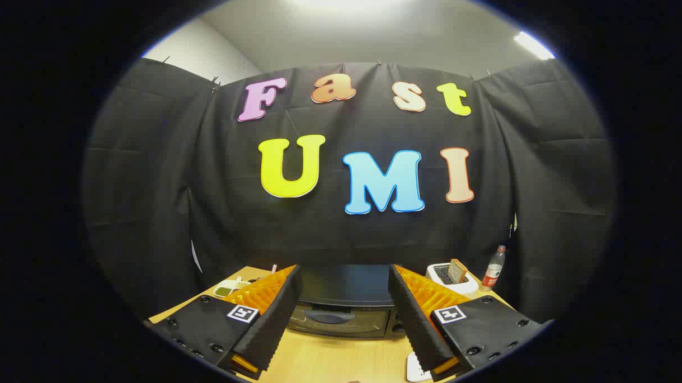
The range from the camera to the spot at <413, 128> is 78 centimeters.
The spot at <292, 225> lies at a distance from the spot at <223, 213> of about 35 centimeters.
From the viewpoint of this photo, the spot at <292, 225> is 73 centimeters away.
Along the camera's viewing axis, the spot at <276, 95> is 78 centimeters out.
